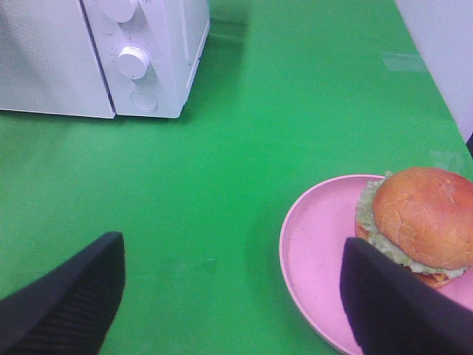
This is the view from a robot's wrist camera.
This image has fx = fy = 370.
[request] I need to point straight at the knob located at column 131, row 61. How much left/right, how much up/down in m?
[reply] Left by 0.117 m, up by 0.029 m
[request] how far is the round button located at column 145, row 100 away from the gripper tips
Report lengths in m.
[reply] 0.419 m
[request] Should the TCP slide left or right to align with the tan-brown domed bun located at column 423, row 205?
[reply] Right
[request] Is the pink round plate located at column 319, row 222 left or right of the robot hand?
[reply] Right
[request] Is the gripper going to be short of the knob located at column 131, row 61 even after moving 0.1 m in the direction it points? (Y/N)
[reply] Y
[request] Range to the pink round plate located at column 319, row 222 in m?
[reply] 0.415 m
